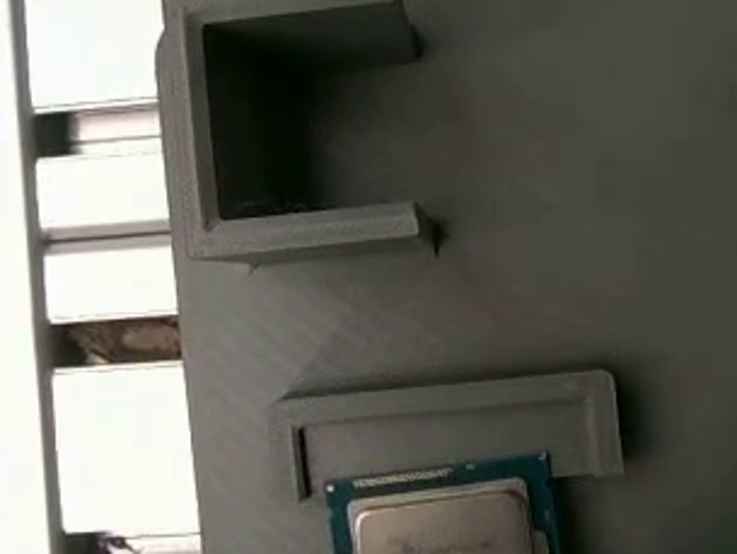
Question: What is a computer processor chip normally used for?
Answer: It carries out the instructions and calculations that make a computer work.

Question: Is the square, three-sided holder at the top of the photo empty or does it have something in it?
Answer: The three-sided holder looks empty.

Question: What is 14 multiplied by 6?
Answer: 14 multiplied by 6 is 84.

Question: How far away does the raised ridge at x=455, y=414 sit from the point where this was shot? Answer in cm.
Answer: 16.0 cm.

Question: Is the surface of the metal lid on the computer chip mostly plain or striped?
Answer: Plain

